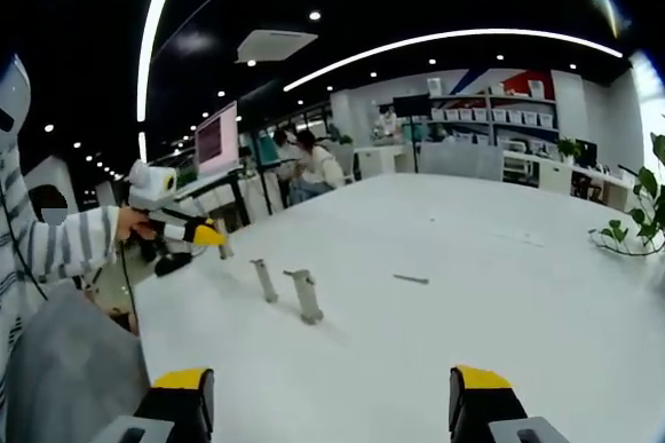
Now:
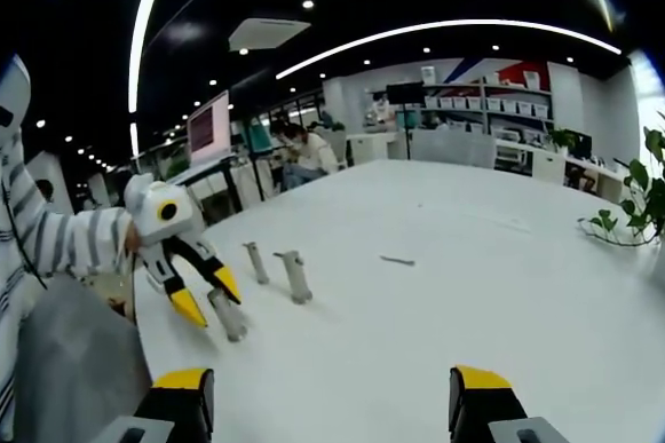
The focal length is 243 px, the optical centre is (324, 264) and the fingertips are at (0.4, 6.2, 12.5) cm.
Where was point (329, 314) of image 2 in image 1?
[339, 334]
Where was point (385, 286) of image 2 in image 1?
[397, 306]
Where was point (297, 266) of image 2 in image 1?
[307, 285]
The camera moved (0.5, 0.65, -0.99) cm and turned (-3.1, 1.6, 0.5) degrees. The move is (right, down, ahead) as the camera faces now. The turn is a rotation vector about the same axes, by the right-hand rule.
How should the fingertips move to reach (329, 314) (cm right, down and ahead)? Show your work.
Same point in image 1: (339, 334)
Lens distortion: small
With the camera's turn undone = (339, 334) rotated by (3.1, -1.6, -0.5) degrees = (333, 320)
Disparity in y = 320 - 314 = 6 px, too small to triangulate
Depth ~ 27.5 cm
Right of the camera = (x - centre x) * depth / focal length = (329 - 324) * 27.5 / 243 = 0.6 cm
Down from the camera = (y - centre y) * depth / focal length = (314 - 264) * 27.5 / 243 = 5.7 cm
Offset = (right, down, depth) - fingertips = (0.6, 5.7, 27.5) - (0.4, 6.2, 12.5) = (0.2, -0.5, 15.0) cm
Is that point where the fingertips would close? no
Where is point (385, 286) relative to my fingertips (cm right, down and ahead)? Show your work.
Same point in image 1: (397, 306)
Lens distortion: small
With the camera's turn undone = (397, 306) rotated by (3.1, -1.6, -0.5) degrees = (389, 292)
Disparity in y = 292 - 286 = 6 px, too small to triangulate
Depth ~ 29.9 cm
Right of the camera ~ 7.7 cm
Down from the camera ~ 2.8 cm
Offset = (right, down, depth) - fingertips = (7.7, 2.8, 29.9) - (0.4, 6.2, 12.5) = (7.3, -3.4, 17.4) cm
Is that point where the fingertips would close? no
